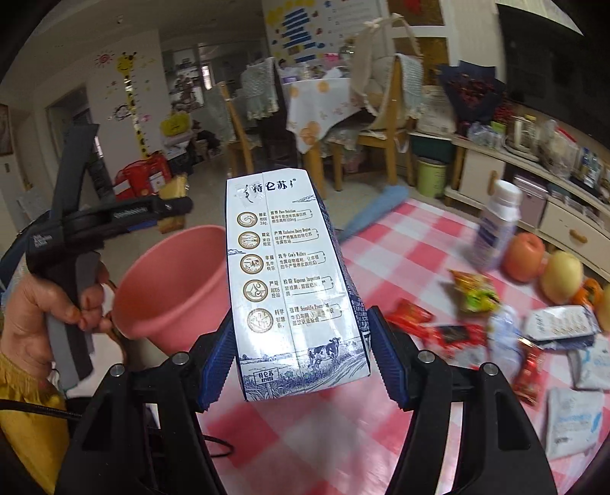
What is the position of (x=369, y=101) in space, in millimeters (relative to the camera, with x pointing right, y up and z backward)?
(336, 812, -1045)

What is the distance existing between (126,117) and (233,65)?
2474 mm

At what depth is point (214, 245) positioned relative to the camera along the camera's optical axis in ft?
1.240

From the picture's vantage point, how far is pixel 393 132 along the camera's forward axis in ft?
3.682

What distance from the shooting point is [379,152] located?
1.732 metres

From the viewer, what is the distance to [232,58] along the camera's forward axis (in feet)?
10.472

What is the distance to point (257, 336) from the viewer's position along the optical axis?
0.098 meters

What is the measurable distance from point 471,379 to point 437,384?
2.2 centimetres

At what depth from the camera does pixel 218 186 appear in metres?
2.110

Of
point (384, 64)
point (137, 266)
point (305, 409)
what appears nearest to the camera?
point (305, 409)

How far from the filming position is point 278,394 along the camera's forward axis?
0.088 m

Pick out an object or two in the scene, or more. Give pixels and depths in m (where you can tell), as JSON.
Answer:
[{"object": "bucket", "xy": [168, 286], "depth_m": 0.377}, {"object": "pink checked tablecloth", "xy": [400, 259], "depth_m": 0.333}, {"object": "white bottle", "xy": [496, 225], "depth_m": 0.236}, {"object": "apple", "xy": [524, 257]}]

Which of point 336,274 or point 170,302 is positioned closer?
point 336,274

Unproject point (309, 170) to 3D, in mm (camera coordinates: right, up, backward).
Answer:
(18, 502, -1378)

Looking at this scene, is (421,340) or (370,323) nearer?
(370,323)

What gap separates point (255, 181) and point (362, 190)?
1.530m

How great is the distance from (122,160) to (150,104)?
839 mm

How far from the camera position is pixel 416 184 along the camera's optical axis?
59.01 inches
